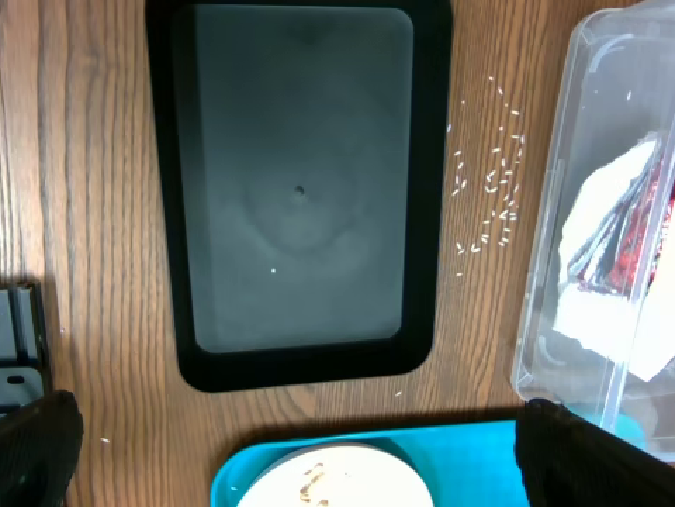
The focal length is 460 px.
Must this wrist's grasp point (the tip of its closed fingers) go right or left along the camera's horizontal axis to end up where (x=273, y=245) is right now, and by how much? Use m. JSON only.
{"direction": "left", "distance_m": 0.040}

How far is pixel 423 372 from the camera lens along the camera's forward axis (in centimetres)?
40.1

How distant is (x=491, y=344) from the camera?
40.9 centimetres

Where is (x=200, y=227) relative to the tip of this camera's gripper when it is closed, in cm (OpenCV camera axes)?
(-9.0, -5.3, 22.8)

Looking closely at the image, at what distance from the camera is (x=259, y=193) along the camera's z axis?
12.88 inches

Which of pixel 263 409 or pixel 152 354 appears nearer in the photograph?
pixel 152 354

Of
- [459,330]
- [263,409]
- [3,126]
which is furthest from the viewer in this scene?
[459,330]

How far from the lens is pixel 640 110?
374 mm

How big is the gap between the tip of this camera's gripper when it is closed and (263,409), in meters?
0.30

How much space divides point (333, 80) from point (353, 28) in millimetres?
36

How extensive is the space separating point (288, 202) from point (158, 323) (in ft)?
0.44

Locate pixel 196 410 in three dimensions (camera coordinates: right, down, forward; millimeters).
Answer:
(-115, 127, 360)

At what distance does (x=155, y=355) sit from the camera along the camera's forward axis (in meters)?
0.34

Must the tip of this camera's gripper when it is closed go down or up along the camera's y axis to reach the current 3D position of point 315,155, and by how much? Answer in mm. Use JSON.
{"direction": "up", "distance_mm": 105}

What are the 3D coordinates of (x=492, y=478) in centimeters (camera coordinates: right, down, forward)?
(14.8, 21.5, 44.7)

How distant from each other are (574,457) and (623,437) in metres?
0.46

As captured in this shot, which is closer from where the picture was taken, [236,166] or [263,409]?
[236,166]

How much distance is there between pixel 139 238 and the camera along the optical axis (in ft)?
1.04

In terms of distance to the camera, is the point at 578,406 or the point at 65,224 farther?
the point at 578,406

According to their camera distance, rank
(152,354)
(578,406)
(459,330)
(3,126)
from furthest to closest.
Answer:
1. (578,406)
2. (459,330)
3. (152,354)
4. (3,126)

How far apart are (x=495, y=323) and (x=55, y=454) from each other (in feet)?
1.23

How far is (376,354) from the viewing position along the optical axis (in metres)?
0.38

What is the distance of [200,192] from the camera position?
0.32m

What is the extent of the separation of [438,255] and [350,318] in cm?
8.6

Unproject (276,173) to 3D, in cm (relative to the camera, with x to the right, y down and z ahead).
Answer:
(-4.5, -5.7, 32.6)

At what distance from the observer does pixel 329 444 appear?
0.38 meters

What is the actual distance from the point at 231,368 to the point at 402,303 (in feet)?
0.48
